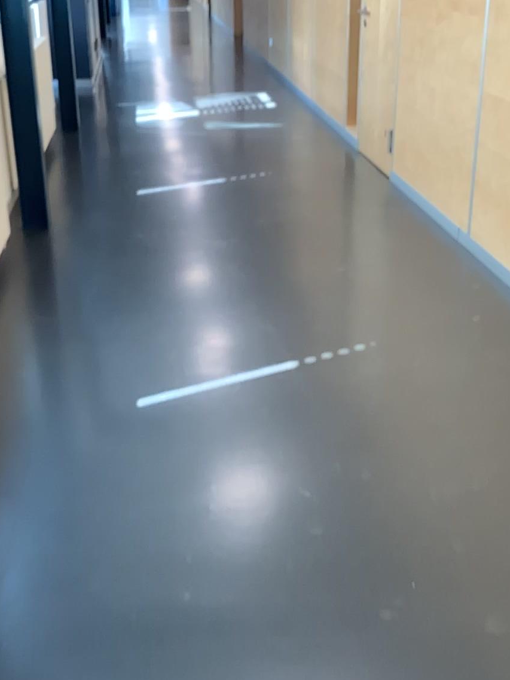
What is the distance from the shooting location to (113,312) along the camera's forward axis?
438cm

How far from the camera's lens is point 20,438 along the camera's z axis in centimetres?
323

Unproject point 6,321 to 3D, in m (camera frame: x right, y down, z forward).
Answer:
(-1.10, -0.08, 4.25)

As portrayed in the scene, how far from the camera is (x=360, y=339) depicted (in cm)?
407

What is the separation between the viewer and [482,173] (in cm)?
480

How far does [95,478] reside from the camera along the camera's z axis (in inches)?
118

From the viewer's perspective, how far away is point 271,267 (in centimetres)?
499

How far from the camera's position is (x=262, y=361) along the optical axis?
12.6ft

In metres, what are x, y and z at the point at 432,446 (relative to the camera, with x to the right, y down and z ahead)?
(0.58, 0.35, 3.19)

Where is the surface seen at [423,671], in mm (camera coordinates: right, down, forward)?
(380, 748, 2194)

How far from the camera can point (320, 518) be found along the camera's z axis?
278 centimetres

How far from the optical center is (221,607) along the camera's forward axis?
94.8 inches

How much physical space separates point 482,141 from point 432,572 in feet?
9.19
